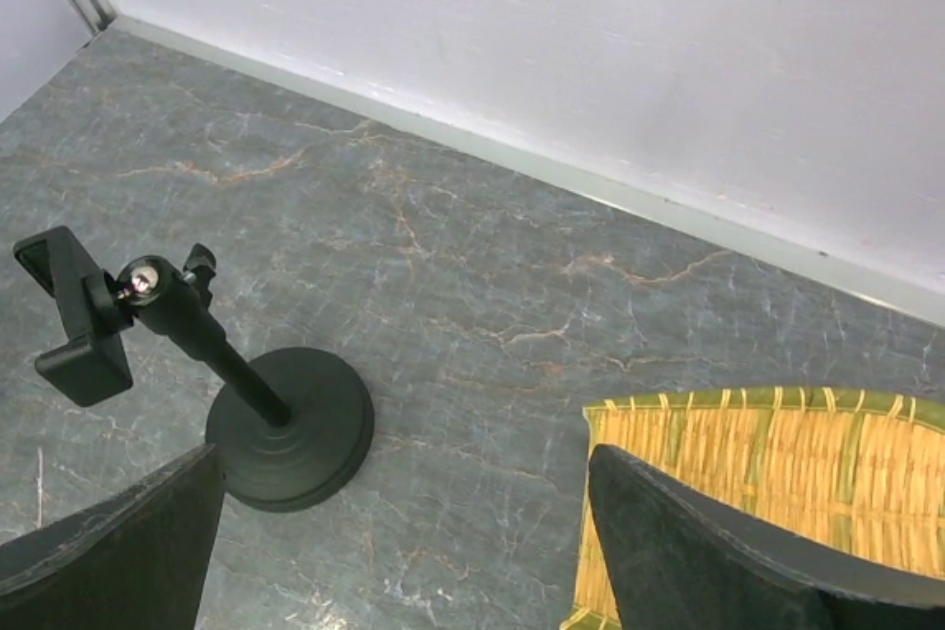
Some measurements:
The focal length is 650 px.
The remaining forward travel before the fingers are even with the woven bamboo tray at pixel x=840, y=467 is 98 millimetres.
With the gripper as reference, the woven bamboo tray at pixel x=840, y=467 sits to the right.
